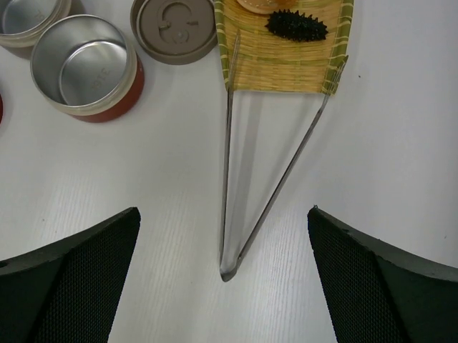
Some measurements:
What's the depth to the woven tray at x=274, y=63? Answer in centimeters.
About 34 cm
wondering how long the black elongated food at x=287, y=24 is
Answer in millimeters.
About 72 mm
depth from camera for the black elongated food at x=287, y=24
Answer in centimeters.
About 33 cm
